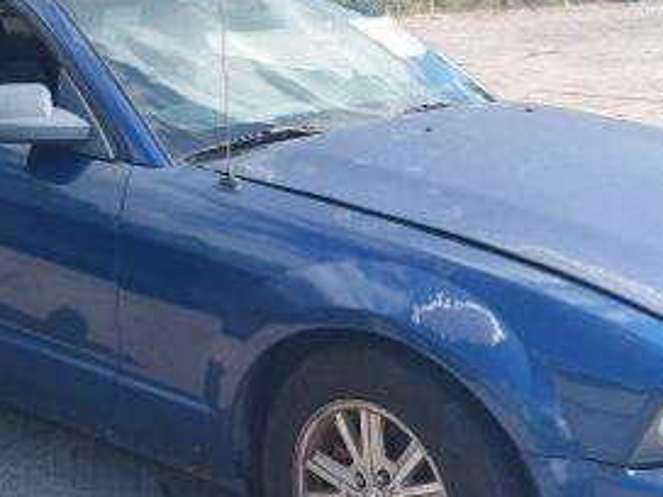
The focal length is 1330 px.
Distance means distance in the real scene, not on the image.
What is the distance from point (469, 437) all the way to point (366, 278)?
432mm

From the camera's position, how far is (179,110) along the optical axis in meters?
3.70

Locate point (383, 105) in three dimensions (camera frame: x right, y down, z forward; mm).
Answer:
(161, -436, 4087)

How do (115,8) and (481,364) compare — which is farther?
(115,8)

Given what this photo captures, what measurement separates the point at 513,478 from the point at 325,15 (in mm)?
2055

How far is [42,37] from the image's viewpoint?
12.7 feet

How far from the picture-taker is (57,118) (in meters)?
3.60

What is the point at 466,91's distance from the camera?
4.50 m

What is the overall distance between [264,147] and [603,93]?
37.8 ft

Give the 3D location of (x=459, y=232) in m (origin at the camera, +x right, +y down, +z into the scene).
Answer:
(0.30, -0.04, 3.07)

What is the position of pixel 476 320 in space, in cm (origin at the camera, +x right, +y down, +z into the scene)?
(31, 16, 285)

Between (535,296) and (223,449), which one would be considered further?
(223,449)

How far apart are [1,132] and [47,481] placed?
1.19 meters

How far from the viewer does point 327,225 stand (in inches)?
125

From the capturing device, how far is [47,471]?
4.17 metres

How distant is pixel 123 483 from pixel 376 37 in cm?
169

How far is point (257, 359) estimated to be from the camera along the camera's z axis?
3248mm

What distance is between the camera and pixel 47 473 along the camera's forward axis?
415 cm

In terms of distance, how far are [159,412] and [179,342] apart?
23 centimetres

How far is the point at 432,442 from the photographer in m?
2.93
